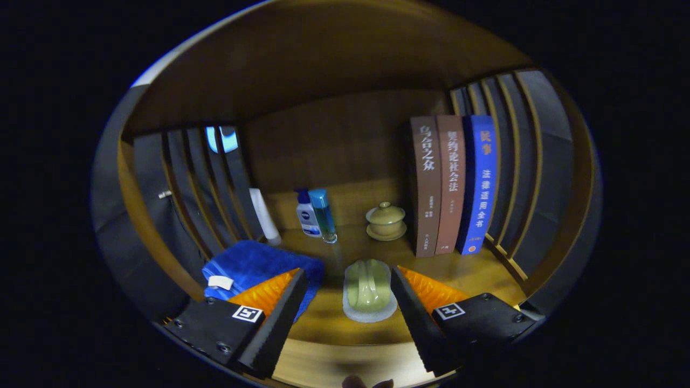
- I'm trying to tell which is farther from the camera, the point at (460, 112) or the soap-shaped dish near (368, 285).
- the point at (460, 112)
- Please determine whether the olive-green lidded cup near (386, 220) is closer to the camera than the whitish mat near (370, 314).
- no
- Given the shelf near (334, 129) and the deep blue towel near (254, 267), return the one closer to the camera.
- the deep blue towel
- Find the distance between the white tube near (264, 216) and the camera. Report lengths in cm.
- 38.4cm
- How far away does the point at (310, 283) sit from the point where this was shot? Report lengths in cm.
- 24.4cm
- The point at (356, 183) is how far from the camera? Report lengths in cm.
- 41.0cm
